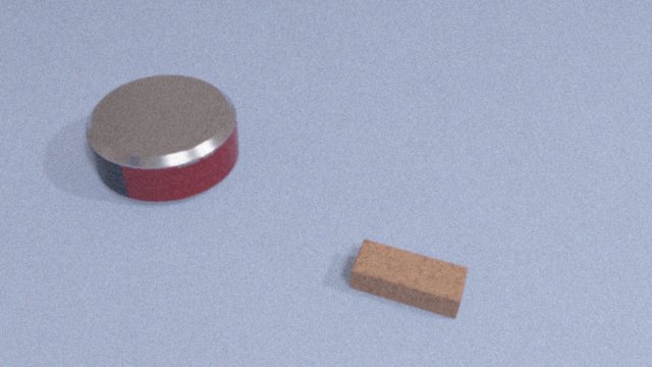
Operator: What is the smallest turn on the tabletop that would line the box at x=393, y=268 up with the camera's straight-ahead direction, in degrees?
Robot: 73
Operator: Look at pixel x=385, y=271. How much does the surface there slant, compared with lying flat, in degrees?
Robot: 1
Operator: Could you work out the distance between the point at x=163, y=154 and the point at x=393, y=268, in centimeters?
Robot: 13.5
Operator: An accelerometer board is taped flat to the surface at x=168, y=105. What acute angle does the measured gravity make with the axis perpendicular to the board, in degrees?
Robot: 0
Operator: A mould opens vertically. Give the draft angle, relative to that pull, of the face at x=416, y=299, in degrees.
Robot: 0
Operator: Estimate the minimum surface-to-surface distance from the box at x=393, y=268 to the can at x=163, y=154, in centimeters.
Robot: 9.4
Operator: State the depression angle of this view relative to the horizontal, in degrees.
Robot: 44
